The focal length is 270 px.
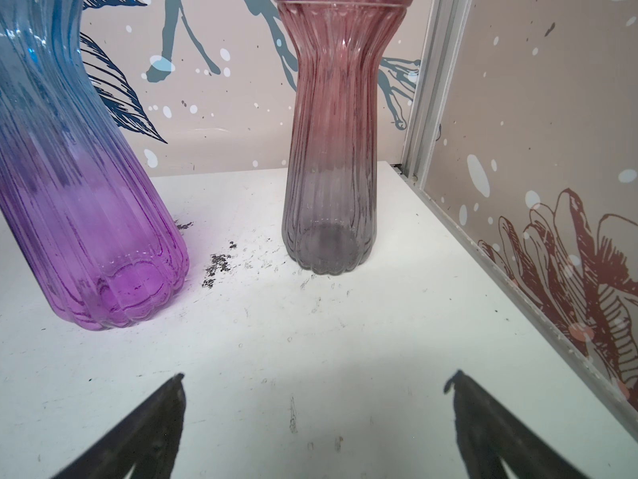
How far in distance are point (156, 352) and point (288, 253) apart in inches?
5.79

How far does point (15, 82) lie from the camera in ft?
0.440

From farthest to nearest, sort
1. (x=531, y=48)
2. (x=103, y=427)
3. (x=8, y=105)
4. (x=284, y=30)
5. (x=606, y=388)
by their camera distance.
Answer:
1. (x=284, y=30)
2. (x=531, y=48)
3. (x=606, y=388)
4. (x=103, y=427)
5. (x=8, y=105)

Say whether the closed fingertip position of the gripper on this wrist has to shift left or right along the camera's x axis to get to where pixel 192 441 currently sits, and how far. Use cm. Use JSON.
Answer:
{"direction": "left", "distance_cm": 7.9}

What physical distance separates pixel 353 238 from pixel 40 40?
23.9cm

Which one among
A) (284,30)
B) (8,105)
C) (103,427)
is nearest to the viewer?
(8,105)

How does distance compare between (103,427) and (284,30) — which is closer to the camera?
(103,427)

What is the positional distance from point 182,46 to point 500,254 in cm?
50.3

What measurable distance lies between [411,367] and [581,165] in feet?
0.760

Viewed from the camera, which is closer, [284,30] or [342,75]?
[342,75]

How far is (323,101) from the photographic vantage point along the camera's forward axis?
20.7 centimetres

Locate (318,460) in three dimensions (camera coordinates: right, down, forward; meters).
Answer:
(0.000, 0.126, 0.166)

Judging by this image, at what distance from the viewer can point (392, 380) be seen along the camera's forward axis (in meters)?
0.203

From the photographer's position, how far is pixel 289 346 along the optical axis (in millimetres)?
221

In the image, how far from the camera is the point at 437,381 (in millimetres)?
203

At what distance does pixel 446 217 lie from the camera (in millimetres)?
450

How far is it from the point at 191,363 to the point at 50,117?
17.2 cm

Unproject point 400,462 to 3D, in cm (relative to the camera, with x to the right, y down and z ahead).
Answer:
(5.0, 12.8, 16.6)

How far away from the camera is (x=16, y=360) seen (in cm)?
20.9

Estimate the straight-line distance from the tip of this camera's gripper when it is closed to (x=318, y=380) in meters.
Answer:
0.117

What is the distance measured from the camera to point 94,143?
169mm

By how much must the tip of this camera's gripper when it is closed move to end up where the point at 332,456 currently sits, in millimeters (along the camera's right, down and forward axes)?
(9, 76, 73)

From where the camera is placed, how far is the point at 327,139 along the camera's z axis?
22.5cm

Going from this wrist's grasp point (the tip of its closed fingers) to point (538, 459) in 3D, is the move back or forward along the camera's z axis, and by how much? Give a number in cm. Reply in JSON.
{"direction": "back", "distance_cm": 3.4}

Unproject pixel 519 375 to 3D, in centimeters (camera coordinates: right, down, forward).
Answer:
(15.4, 9.8, 20.7)

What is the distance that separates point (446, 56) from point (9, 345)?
0.582 metres

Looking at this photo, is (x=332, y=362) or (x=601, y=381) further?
(x=601, y=381)
